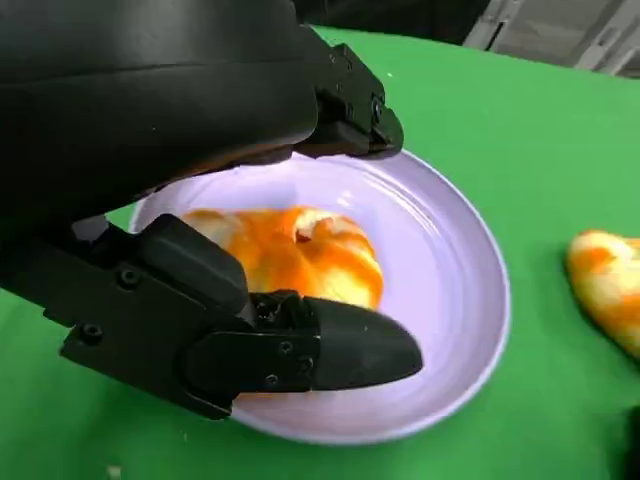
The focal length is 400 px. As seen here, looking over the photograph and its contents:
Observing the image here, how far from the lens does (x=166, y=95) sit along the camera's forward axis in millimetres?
62

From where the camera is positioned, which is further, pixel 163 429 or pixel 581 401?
pixel 581 401

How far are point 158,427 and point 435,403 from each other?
114 millimetres

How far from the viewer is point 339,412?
0.547 ft

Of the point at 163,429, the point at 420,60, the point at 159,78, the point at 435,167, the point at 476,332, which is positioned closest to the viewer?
the point at 159,78

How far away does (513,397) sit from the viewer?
0.199 metres

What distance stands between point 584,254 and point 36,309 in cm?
30.3

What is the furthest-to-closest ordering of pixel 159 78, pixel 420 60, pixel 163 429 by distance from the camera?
pixel 420 60 → pixel 163 429 → pixel 159 78

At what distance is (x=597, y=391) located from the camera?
21.2cm

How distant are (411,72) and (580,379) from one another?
0.308 meters

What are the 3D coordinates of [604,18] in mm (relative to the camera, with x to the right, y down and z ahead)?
(708, -569, 988)

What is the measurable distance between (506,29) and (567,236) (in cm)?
81.9

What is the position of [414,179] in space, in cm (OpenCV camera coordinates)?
(5.8, -4.1, 25.9)

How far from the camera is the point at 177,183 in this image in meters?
0.217

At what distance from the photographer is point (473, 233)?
234 millimetres

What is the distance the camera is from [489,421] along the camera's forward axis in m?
0.189

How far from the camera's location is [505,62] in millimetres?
459

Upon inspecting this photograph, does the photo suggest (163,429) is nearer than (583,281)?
Yes

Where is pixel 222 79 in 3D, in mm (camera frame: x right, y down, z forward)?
(-18, -28, 68)

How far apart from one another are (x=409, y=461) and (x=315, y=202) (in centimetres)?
14.8

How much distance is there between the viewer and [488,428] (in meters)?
0.187

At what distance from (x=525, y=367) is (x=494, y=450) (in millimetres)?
52
